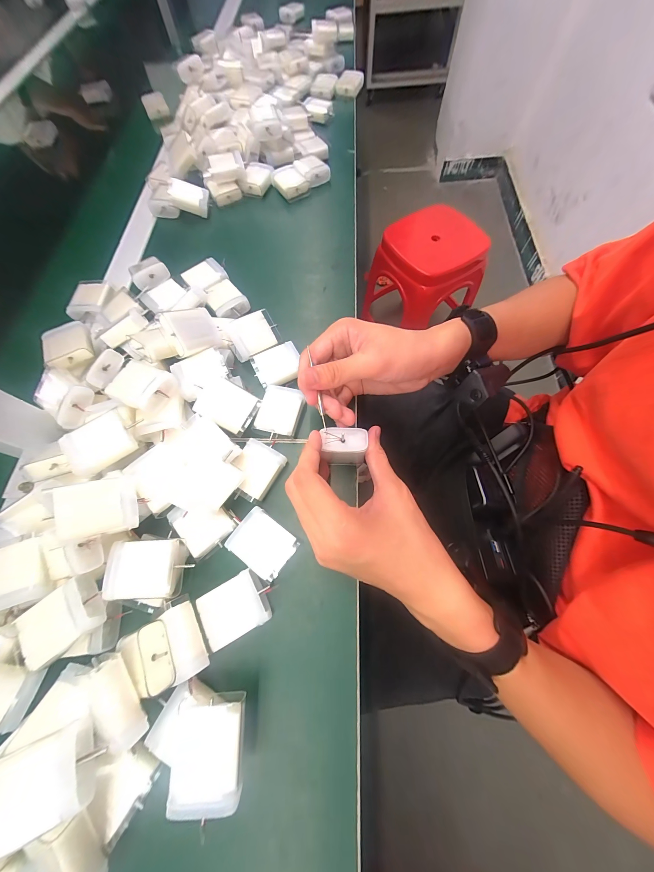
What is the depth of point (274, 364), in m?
0.297
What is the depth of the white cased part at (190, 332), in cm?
27.9
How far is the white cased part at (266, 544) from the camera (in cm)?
24.1
